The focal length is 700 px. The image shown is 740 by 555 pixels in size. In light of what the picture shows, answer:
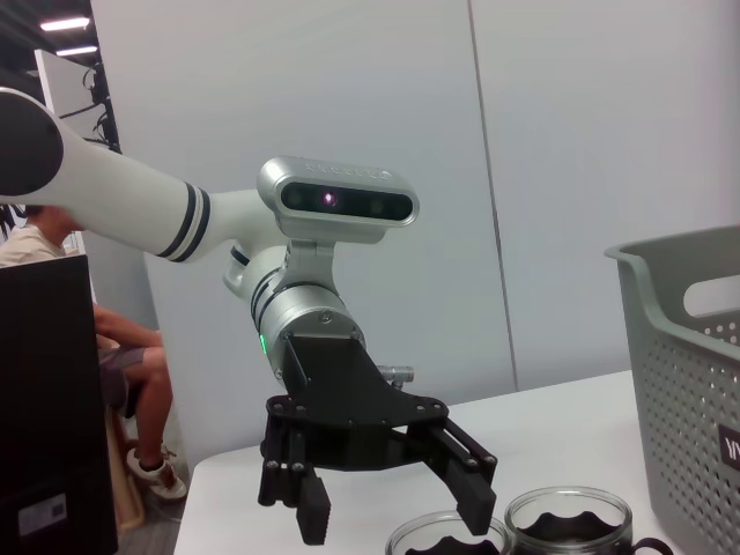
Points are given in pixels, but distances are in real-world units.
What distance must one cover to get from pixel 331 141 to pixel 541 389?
375 millimetres

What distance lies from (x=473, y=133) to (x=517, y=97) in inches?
2.52

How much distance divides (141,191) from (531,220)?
0.500 metres

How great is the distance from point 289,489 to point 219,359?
1.657 feet

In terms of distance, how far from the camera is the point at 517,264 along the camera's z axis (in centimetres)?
83.9

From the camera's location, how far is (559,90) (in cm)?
80.8

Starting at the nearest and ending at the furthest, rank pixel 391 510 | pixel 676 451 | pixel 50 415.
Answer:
1. pixel 676 451
2. pixel 391 510
3. pixel 50 415

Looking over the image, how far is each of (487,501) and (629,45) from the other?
65.9cm

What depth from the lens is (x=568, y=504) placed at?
0.469 meters

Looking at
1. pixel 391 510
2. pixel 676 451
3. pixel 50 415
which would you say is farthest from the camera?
pixel 50 415

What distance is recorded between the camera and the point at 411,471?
651 mm

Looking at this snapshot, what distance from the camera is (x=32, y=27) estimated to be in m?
4.370

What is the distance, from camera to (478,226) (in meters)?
0.824

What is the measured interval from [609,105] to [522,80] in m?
0.110

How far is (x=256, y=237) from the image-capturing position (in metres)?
0.521

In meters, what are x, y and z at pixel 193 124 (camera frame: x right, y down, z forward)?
(-0.198, -0.168, 0.759)

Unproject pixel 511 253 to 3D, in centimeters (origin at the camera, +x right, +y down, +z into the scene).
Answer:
(16.0, -3.1, 83.6)

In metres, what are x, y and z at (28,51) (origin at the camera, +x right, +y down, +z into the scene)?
(-2.155, -1.412, 4.365)

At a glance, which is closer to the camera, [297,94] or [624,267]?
[624,267]

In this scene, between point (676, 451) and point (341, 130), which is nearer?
point (676, 451)

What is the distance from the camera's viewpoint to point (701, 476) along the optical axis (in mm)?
408

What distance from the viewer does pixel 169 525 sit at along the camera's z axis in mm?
2021
